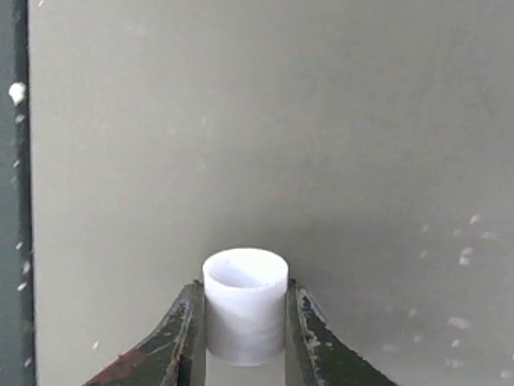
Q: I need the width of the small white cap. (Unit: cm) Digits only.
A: 1.8
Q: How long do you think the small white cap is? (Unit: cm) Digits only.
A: 2.8
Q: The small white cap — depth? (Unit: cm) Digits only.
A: 14.2
